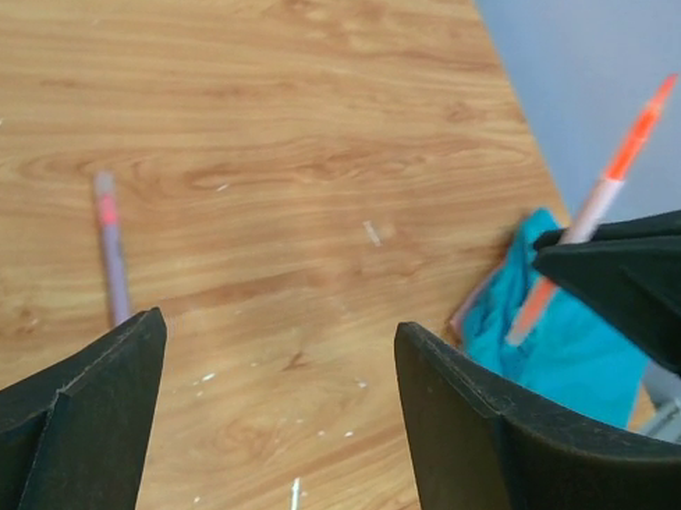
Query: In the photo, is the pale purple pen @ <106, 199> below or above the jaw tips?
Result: Above
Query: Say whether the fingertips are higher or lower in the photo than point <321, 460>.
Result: Higher
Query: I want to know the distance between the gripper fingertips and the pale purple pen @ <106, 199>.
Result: Approximately 259 millimeters
